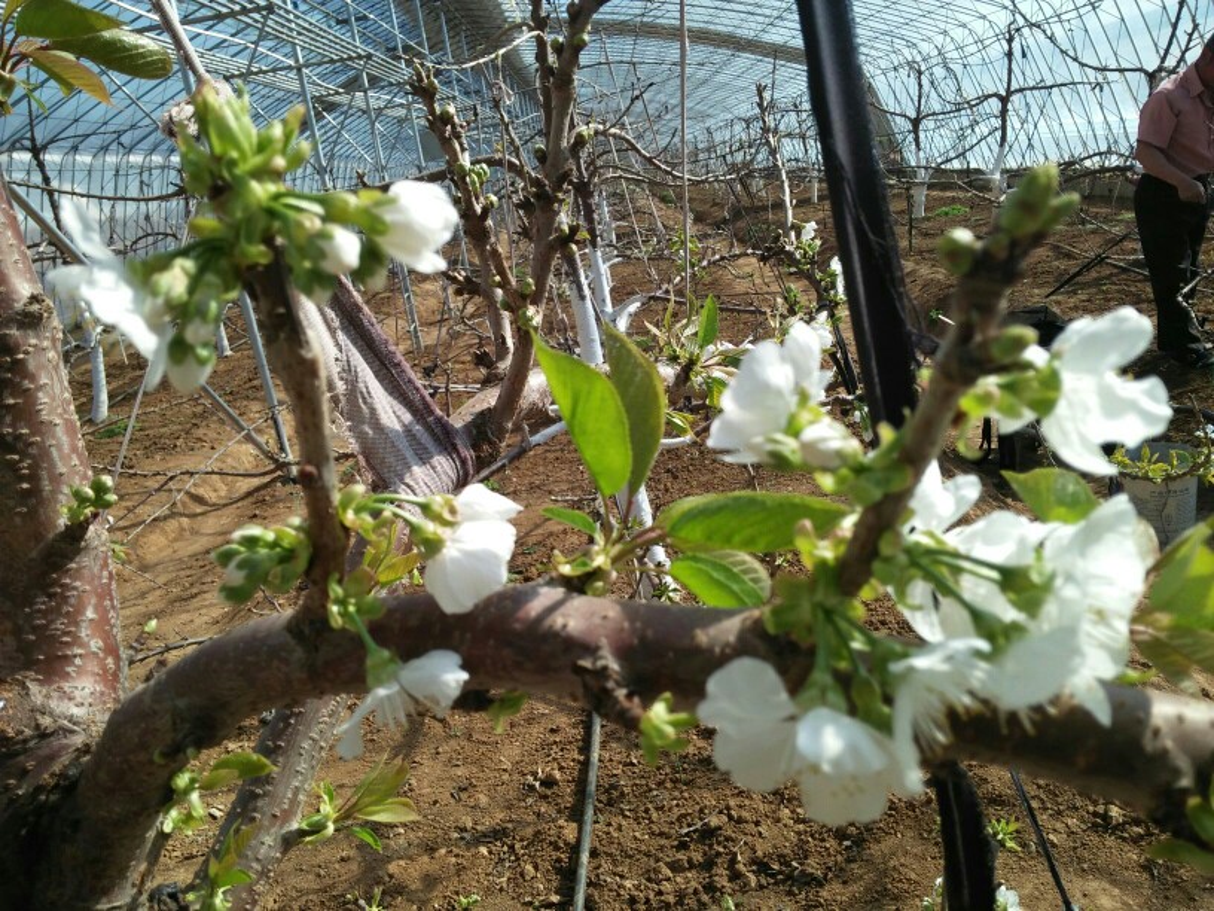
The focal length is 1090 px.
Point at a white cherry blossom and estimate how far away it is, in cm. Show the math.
Pixel: (1098, 594)
Edge pixels: (1089, 710), (1107, 502)
Span in the image = √((1107 - 1089)² + (710 - 502)²) = 209 px
True span ≈ 4.3 cm
Distance = focal length · true span / span in the image = 1090 · 4.3 / 209 = 22.4 cm
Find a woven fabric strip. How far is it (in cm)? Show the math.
Pixel: (387, 405)
Edge pixels: (331, 299), (439, 491)
Span in the image = √((439 - 331)² + (491 - 299)²) = 220 px
True span ≈ 11.2 cm
Distance = focal length · true span / span in the image = 1090 · 11.2 / 220 = 55.5 cm
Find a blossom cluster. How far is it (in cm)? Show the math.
Pixel: (943, 576)
Edge pixels: (769, 786), (1149, 331)
Span in the image = √((1149 - 769)² + (786 - 331)²) = 593 px
True span ≈ 12.3 cm
Distance = focal length · true span / span in the image = 1090 · 12.3 / 593 = 22.6 cm
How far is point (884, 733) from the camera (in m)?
0.228
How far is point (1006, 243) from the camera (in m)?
0.197
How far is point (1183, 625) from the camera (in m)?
0.244
